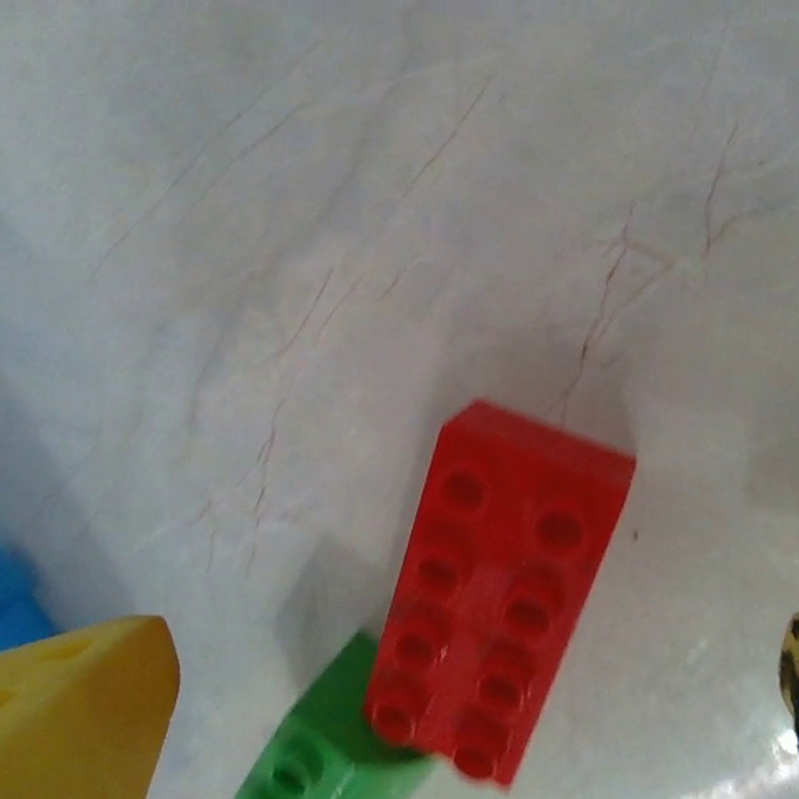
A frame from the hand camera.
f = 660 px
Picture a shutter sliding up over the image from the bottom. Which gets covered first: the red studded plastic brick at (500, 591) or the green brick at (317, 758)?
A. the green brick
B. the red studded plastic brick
A
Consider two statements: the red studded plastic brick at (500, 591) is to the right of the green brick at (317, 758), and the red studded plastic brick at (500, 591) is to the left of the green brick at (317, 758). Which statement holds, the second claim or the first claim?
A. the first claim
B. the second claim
A
